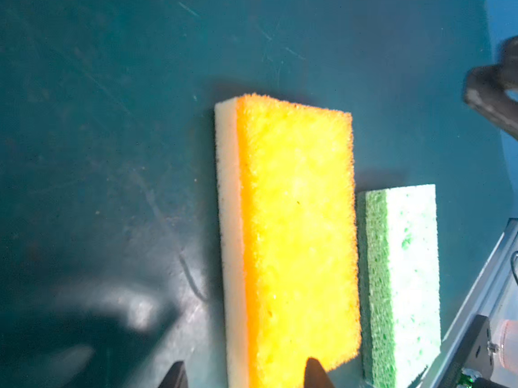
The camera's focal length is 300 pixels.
Relative to the hidden green sponge seen at (400, 307), is steering to the right a move away from or toward it?
[a] away from [b] toward
b
Would a rule saying the gripper must be to the left of the hidden green sponge seen at (400, 307), in the camera's view, be satisfied?
[a] no [b] yes
b
If the hidden green sponge seen at (400, 307) and the orange sponge seen at (283, 145) swapped places, would the hidden green sponge seen at (400, 307) look smaller to the camera afterward?
[a] no [b] yes
a
Reading the photo row by row from the top, which of the hidden green sponge seen at (400, 307) or the orange sponge seen at (283, 145) would you reach first?
[a] the hidden green sponge [b] the orange sponge
b
Would a depth camera at this viewpoint give the orange sponge seen at (283, 145) a greater depth reading than the hidden green sponge seen at (400, 307)?
[a] no [b] yes
a
